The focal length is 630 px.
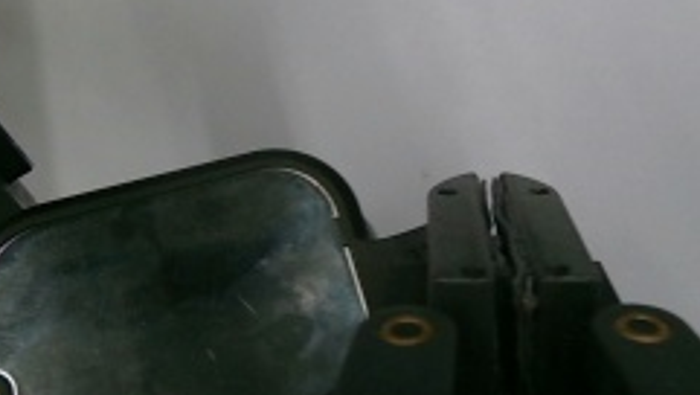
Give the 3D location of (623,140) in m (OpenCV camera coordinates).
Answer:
(0.093, -0.019, 0.206)

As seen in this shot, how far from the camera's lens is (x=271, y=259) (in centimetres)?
12.8

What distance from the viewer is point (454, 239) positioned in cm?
8.7

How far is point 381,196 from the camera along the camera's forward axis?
22.0 centimetres

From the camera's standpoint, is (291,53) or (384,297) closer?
(384,297)

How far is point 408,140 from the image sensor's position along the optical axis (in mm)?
224

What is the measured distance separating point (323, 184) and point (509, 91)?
11.3 cm

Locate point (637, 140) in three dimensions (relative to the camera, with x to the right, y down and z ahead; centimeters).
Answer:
(9.8, -1.9, 20.4)

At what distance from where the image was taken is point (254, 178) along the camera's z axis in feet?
0.439

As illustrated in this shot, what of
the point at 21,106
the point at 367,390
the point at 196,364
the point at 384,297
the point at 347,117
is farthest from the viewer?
the point at 21,106

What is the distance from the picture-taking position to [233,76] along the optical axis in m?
0.248

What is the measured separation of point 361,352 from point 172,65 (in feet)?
0.693

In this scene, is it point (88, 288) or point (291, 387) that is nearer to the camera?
point (291, 387)

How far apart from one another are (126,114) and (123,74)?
0.059 ft

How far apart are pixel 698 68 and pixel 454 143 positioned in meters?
0.090

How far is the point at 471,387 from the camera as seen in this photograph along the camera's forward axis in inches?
3.00

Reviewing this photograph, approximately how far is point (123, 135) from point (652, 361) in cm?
22.5

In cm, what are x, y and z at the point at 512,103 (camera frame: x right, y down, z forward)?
(5.8, -3.4, 21.9)

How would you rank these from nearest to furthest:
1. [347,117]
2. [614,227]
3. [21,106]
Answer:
1. [614,227]
2. [347,117]
3. [21,106]

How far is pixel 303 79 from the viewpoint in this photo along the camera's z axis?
9.48 inches

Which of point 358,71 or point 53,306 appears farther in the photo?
point 358,71

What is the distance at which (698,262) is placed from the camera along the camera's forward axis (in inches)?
7.42
